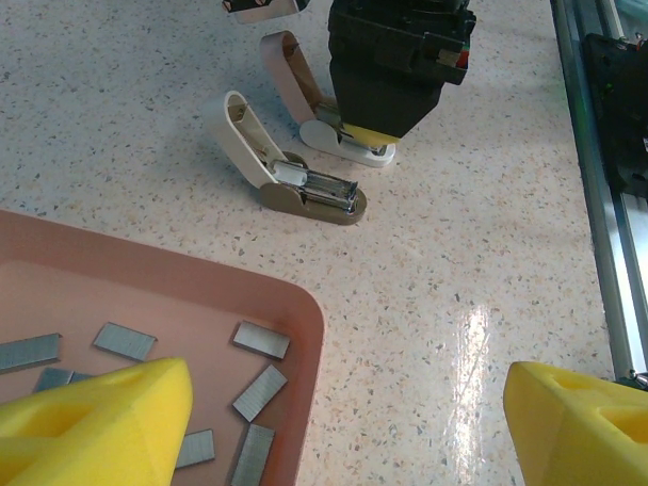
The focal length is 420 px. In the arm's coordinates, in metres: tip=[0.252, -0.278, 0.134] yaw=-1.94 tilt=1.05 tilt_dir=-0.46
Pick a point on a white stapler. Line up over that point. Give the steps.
White stapler: at (321, 135)
Spot straight below the gripper: (313, 430)
Gap right in the image ≈ -0.002 m
Gap up in the image ≈ 0.185 m
Image right, in the arm's axes = (cos(yaw), sin(yaw)) = (cos(-1.94), sin(-1.94)) = (-0.361, -0.933)
Image up, in the arm's axes = (-sin(yaw), cos(yaw)) = (0.933, -0.361)
Move = gap right · image right + gap up · image up = -0.002 · (-0.361, -0.933) + 0.185 · (0.933, -0.361) = (0.173, -0.065) m
Goal = tip + move = (0.252, -0.278) + (0.173, -0.065) = (0.425, -0.343) m
Distance to move = √(0.173² + (-0.065)²) = 0.185 m
Lined up to begin with (within 0.02 m)? 0.185 ≥ 0.02, so no
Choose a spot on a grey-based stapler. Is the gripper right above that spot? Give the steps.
Grey-based stapler: at (314, 195)
Spot straight below the gripper: (313, 430)
Gap right in the image ≈ -0.004 m
Gap up in the image ≈ 0.132 m
Image right, in the arm's axes = (cos(yaw), sin(yaw)) = (cos(-1.94), sin(-1.94)) = (-0.361, -0.933)
Image up, in the arm's axes = (-sin(yaw), cos(yaw)) = (0.933, -0.361)
Move = gap right · image right + gap up · image up = -0.004 · (-0.361, -0.933) + 0.132 · (0.933, -0.361) = (0.125, -0.044) m
Goal = tip + move = (0.252, -0.278) + (0.125, -0.044) = (0.377, -0.322) m
Distance to move = √(0.125² + (-0.044)²) = 0.133 m
Lined up (within 0.02 m)? 0.133 ≥ 0.02, so no
